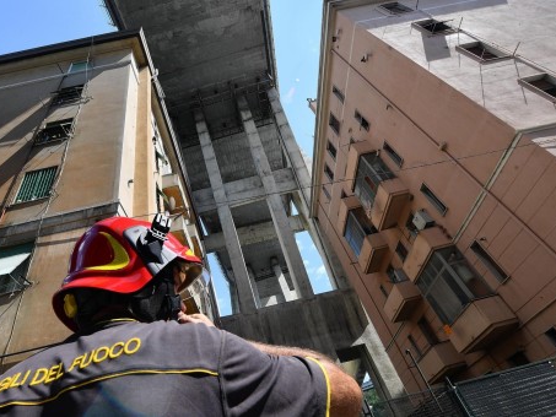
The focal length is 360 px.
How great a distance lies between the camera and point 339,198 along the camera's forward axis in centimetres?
2073

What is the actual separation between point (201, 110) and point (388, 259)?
18.1 m

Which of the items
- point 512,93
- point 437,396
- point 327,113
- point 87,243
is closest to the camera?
point 87,243

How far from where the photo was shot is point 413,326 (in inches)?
628

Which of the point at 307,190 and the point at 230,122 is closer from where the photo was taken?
the point at 307,190

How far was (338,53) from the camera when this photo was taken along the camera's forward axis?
1950 cm

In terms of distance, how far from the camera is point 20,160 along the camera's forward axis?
1005cm

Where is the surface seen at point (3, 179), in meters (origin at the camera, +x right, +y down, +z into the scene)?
(-7.86, -0.83, 9.45)

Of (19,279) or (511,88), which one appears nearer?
(19,279)

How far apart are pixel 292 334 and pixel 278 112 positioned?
16.4 metres

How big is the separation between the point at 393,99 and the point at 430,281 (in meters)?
7.20

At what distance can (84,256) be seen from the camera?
202 cm

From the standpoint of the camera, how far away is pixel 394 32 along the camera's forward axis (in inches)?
626

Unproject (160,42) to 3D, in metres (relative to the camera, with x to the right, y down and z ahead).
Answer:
(-7.91, -11.12, 23.37)

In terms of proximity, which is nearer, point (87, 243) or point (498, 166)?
point (87, 243)

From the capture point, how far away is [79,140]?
10391 mm

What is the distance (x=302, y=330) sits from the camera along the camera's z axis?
1678 centimetres

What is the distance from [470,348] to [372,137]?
9373mm

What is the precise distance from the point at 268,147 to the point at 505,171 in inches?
852

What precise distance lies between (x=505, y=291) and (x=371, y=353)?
6.82 metres

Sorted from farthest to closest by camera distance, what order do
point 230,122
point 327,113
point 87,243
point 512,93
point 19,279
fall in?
1. point 230,122
2. point 327,113
3. point 512,93
4. point 19,279
5. point 87,243

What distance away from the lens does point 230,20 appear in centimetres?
2325

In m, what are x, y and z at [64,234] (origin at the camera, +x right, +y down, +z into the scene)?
(-5.00, 0.62, 7.91)
